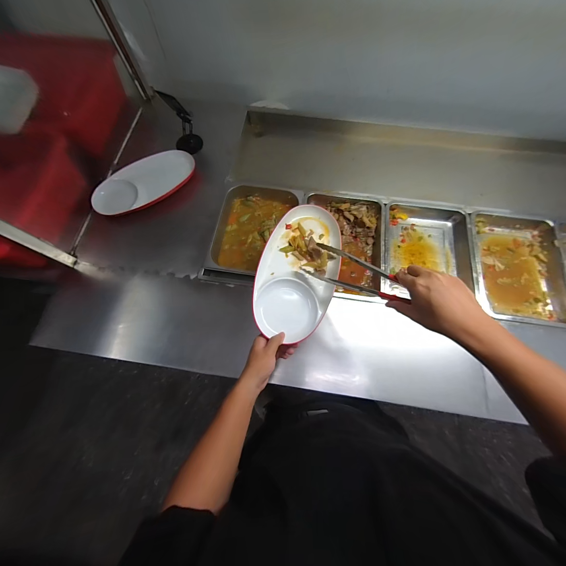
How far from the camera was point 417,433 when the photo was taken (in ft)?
3.828

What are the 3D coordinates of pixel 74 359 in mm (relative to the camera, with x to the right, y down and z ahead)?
(-1136, 415, 1298)

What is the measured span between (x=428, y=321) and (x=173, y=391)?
1335 millimetres

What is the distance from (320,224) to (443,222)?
46.8 centimetres

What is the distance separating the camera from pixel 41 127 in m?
0.646

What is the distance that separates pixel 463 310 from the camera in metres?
0.323

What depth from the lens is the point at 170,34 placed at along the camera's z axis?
3.653 ft

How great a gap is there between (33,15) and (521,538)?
160.4cm

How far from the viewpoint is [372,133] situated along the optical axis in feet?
3.004

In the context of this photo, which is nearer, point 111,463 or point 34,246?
point 34,246

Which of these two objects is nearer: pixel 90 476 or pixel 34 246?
pixel 34 246

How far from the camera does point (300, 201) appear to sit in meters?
0.773

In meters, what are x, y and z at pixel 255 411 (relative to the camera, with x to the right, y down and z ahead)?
(-0.140, 0.660, 1.228)

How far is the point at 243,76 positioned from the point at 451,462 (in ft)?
7.332

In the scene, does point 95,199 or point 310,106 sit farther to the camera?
point 310,106

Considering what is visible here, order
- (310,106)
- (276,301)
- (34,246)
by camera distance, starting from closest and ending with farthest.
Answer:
(276,301) < (34,246) < (310,106)

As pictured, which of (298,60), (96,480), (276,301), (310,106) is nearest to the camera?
(276,301)

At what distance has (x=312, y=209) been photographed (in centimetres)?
60.6

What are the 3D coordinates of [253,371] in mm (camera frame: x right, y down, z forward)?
(-56, 167, 448)

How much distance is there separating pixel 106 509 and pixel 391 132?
1965mm

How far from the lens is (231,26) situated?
1203mm

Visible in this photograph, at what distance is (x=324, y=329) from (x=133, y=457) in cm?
122.4

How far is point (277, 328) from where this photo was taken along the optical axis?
0.508 m
